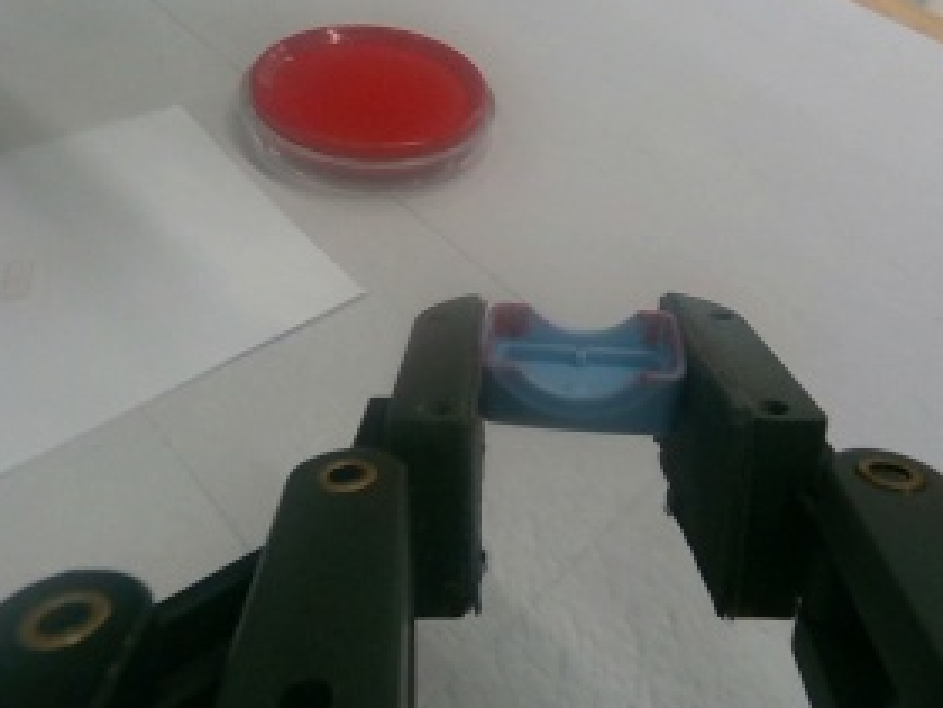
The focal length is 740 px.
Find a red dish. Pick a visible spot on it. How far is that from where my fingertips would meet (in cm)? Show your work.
Where the fingertips would meet: pixel (565, 358), depth ≈ 11.2 cm
Red dish: pixel (368, 96), depth ≈ 23.3 cm
Forward = object depth - fingertip depth = 23.3 - 11.2 = 12.1 cm
Right of the fingertips ≈ -5.3 cm
Down from the fingertips ≈ -7.6 cm
Straight-line distance = √(forward² + right² + down²) = √(12.1² + (-5.3)² + (-7.6)²) = 15.2 cm
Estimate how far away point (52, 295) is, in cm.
17.8
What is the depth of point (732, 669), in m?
0.14
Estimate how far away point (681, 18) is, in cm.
33.5
